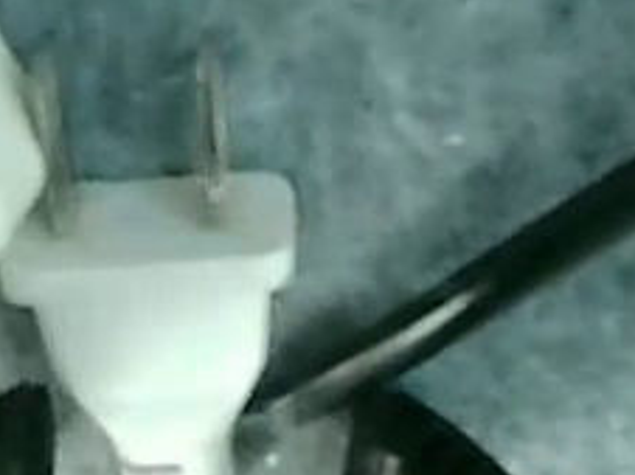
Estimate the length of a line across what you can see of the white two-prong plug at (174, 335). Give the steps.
Physical size ≈ 2.1 cm
Edge pixels: (64, 391), (290, 277)
Size in the image = √((290 − 64)² + (391 − 277)²) = 253 px
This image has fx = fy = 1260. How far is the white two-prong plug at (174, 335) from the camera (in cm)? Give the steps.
Depth = focal length × physical size ÷ size in the image = 1260 × 2.1 ÷ 253 = 10.5 cm
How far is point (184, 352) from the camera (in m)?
0.101
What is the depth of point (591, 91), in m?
0.096
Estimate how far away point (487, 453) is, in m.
0.106
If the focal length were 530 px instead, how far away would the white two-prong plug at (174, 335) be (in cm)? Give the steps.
Depth = focal length × physical size ÷ size in the image = 530 × 2.1 ÷ 253 = 4.4 cm
